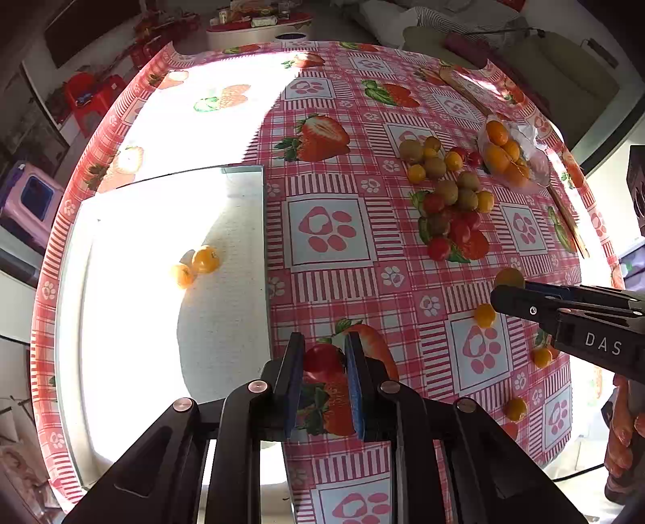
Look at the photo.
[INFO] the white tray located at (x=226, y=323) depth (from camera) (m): 0.17
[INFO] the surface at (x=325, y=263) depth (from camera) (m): 0.20
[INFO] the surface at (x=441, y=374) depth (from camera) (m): 0.17
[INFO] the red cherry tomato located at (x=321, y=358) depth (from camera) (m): 0.12
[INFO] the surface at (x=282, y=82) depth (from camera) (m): 0.29
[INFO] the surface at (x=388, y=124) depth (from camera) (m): 0.27
